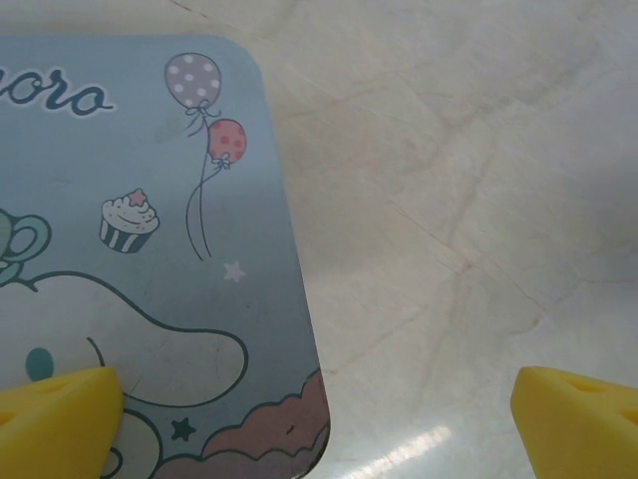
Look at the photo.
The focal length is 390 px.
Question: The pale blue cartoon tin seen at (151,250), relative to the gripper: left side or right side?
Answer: Left!

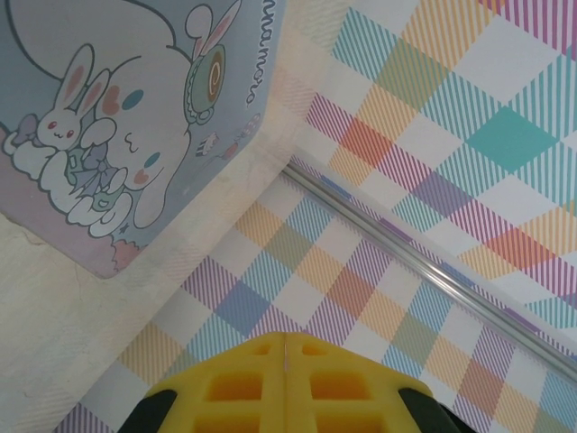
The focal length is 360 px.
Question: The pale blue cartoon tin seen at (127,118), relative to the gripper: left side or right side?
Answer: Left!

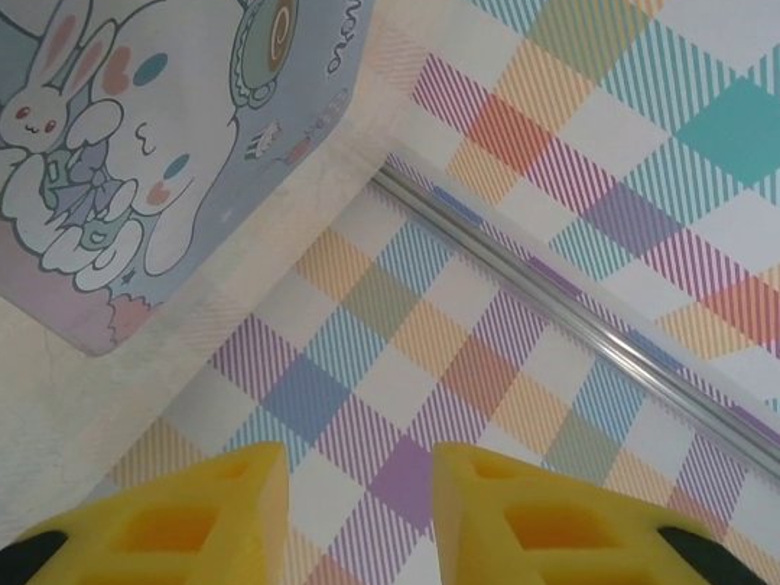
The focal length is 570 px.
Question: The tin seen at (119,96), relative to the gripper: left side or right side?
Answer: Left!

